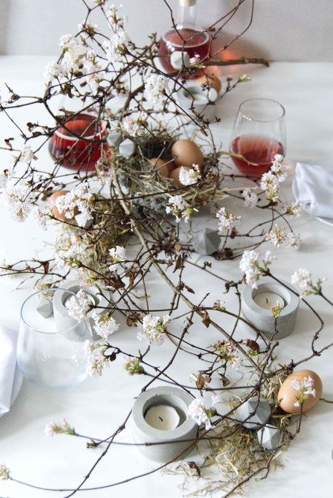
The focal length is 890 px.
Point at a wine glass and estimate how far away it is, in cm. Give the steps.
Location: (51, 341)
Edges: (42, 290), (59, 388)
Span in pixels = √((59 - 42)² + (388 - 290)²) = 99 px
True span ≈ 11.7 cm
Distance from the camera = focal length · true span / span in pixels = 890 · 11.7 / 99 = 105.2 cm
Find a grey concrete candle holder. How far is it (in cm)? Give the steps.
Location: (160, 436)
Edges: (162, 386), (164, 462)
Span in pixels = √((164 - 162)² + (462 - 386)²) = 76 px
True span ≈ 8.5 cm
Distance from the camera = focal length · true span / span in pixels = 890 · 8.5 / 76 = 99.5 cm
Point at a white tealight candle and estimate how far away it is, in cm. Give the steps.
Location: (162, 417)
Edges: (145, 415), (179, 420)
Span in pixels = √((179 - 145)² + (420 - 415)²) = 34 px
True span ≈ 3.9 cm
Distance from the camera = focal length · true span / span in pixels = 890 · 3.9 / 34 = 102.1 cm
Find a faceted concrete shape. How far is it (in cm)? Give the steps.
Location: (253, 413)
Edges: (236, 418), (269, 407)
Span in pixels = √((269 - 236)² + (418 - 407)²) = 35 px
True span ≈ 3.9 cm
Distance from the camera = focal length · true span / span in pixels = 890 · 3.9 / 35 = 99.2 cm
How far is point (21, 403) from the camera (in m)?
1.063
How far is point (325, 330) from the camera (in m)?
1.164
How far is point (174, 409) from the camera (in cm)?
103.2
